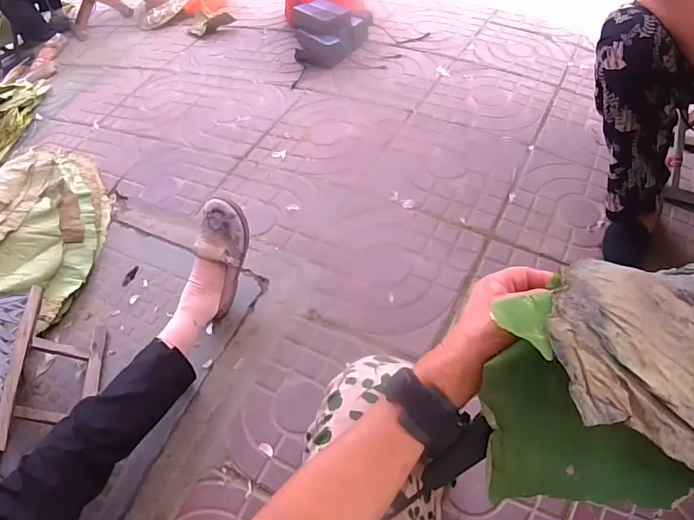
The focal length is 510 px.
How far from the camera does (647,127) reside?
0.726 meters

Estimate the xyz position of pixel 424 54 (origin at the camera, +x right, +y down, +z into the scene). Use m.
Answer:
(0.225, -0.648, 1.470)

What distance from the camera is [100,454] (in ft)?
2.052

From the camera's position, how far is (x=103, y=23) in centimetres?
201.3

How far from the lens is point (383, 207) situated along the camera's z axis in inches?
42.02

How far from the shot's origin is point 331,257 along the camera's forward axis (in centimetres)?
100.7

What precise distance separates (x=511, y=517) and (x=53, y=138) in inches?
72.05

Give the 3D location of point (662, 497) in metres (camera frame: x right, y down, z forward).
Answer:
(0.235, 0.170, 0.291)

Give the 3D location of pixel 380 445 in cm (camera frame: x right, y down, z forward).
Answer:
(2.2, 12.7, 33.1)

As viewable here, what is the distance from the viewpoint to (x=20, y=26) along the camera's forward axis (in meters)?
1.874

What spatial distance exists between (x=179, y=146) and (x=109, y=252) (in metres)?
0.354

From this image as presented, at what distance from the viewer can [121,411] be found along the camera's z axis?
681mm

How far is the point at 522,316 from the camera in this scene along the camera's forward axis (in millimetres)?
321

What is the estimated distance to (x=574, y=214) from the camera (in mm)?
1026
